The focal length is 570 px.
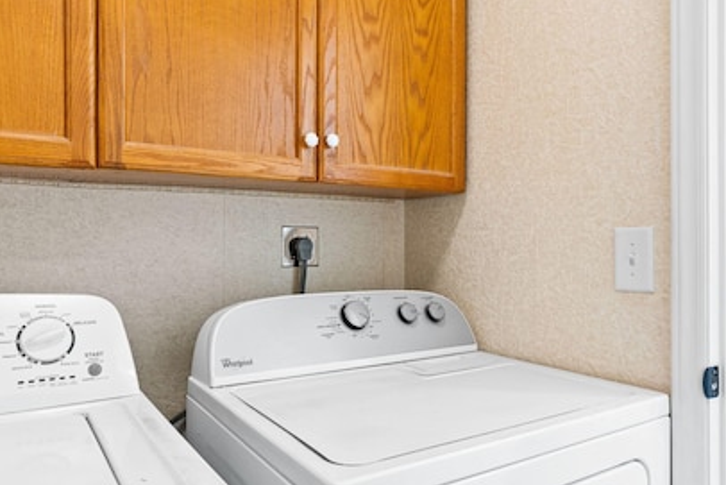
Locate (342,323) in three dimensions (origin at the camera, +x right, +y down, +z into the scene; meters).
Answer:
(-0.05, 0.20, 1.40)

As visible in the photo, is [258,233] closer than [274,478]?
No

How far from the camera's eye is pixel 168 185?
1450 millimetres

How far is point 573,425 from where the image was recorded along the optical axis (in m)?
0.94

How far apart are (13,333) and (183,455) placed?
493 mm

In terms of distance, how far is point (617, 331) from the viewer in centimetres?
123

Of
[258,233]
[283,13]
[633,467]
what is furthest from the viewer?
[258,233]

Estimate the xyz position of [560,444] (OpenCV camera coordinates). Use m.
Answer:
(0.32, 0.33, 0.92)

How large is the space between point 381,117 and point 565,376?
75 cm

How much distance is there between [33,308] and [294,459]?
643mm

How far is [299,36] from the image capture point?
1.30 meters

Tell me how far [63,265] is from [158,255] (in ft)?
0.70

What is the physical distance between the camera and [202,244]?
59.8 inches

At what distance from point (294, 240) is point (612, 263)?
2.77 feet

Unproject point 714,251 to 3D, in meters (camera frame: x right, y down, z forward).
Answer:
(0.67, 0.02, 1.09)

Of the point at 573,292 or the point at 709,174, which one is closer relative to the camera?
the point at 709,174

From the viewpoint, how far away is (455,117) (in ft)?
5.17

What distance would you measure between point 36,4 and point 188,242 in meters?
0.65

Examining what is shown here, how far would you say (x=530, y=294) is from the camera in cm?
143

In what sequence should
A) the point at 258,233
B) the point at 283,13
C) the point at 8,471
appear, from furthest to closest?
the point at 258,233 → the point at 283,13 → the point at 8,471

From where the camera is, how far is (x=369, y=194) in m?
1.72

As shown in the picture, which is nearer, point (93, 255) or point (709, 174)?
point (709, 174)

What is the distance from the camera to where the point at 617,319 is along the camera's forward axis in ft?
4.03
